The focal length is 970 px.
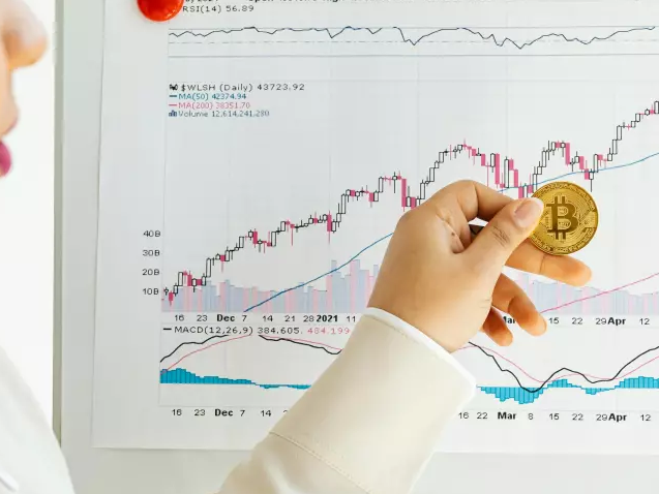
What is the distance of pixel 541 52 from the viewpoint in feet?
2.24

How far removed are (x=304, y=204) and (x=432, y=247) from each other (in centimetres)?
12

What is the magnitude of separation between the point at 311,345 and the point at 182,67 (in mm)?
224

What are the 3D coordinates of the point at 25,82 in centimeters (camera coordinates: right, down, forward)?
(-37, -20, 117)

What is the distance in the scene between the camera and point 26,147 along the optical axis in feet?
3.86

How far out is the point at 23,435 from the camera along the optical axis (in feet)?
1.81

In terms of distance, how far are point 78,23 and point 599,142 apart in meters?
0.39

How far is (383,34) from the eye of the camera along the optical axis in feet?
2.26

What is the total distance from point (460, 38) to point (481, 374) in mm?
240

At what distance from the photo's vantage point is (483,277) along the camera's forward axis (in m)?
0.61

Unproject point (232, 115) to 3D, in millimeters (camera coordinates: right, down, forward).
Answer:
(-71, -96, 702)

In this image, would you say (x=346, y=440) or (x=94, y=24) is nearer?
(x=346, y=440)

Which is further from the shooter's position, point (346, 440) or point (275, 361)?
point (275, 361)

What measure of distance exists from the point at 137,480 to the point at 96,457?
0.11ft

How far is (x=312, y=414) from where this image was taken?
600 millimetres

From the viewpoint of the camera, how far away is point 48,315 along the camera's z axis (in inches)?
47.9

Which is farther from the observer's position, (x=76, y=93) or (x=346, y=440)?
(x=76, y=93)

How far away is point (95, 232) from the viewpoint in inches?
28.0

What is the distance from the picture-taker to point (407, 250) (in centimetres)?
62

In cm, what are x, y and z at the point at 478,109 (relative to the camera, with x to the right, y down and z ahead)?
(11, -10, 69)

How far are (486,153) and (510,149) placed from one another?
2 centimetres
